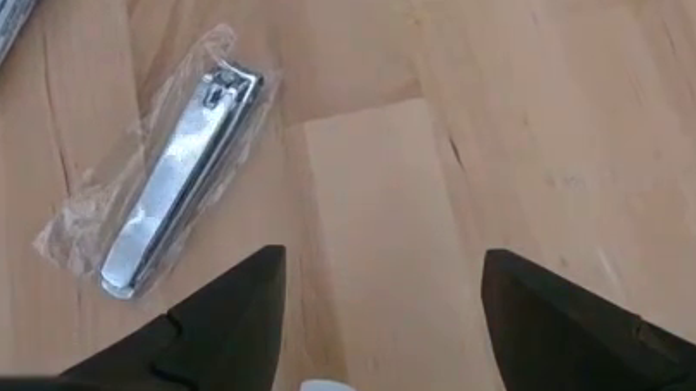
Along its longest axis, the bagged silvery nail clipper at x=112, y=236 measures 82 mm.
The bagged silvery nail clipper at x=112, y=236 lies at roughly 173 mm from the camera.
